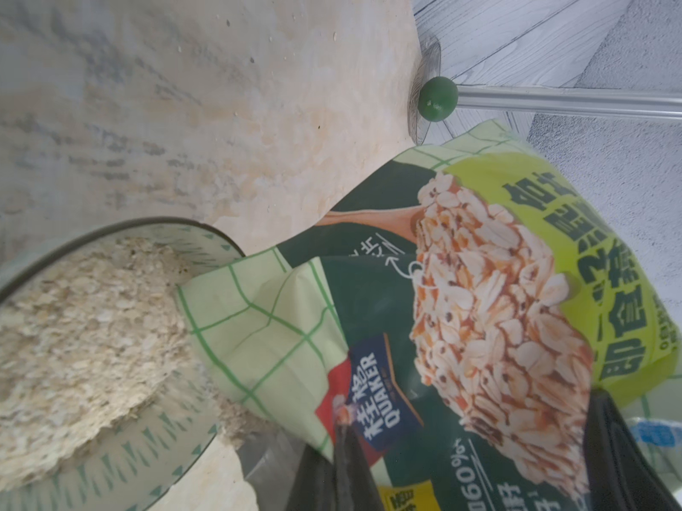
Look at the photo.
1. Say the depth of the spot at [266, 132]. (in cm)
20.8 centimetres
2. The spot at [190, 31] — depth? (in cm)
14.2 centimetres
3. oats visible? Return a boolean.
True
